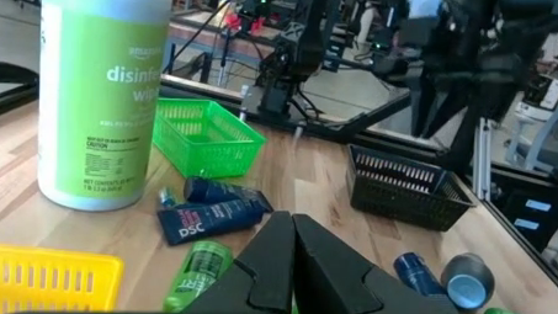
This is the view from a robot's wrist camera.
whats closer to the camera the spot at pixel x=27, y=44 or the canister at pixel x=100, y=85
Answer in a sentence.
=> The canister at pixel x=100, y=85 is closer to the camera.
whats closer to the camera the spot at pixel x=126, y=181 or the spot at pixel x=430, y=211
Answer in a sentence.
=> The spot at pixel x=126, y=181 is closer to the camera.
whats closer to the camera the spot at pixel x=461, y=301 or the spot at pixel x=179, y=26
Answer in a sentence.
=> The spot at pixel x=461, y=301 is closer to the camera.
whats closer to the camera the spot at pixel x=441, y=112 or the spot at pixel x=201, y=115
Answer in a sentence.
=> The spot at pixel x=441, y=112 is closer to the camera.
